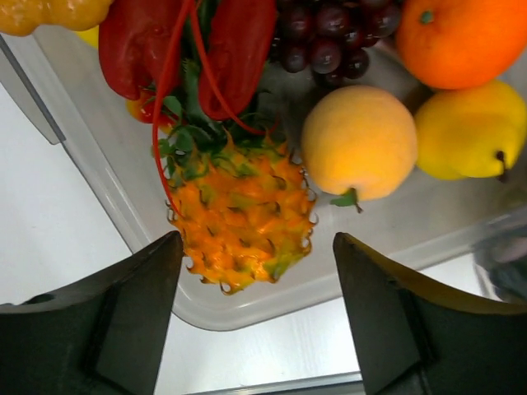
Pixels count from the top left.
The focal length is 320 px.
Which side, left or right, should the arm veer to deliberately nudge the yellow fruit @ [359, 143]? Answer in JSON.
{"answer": "right"}
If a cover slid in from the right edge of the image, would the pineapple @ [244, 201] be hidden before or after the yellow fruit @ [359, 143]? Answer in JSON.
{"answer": "after"}
